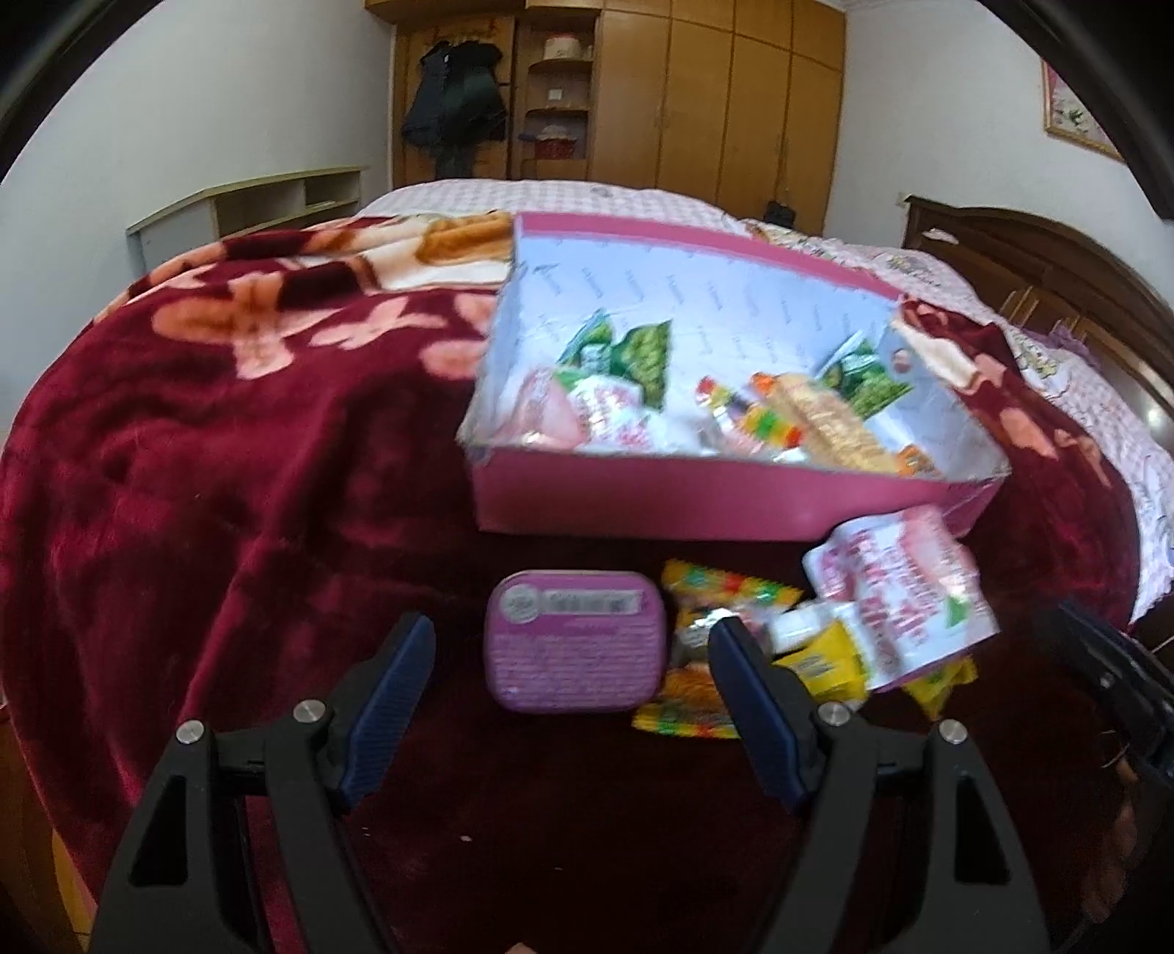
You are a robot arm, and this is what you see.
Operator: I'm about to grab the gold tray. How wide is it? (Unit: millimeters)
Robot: no gold tray visible
Operator: Estimate the tin's real width, not how big it looks in the image. (Unit: millimeters)
Robot: 59 millimetres
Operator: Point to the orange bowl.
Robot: not in frame
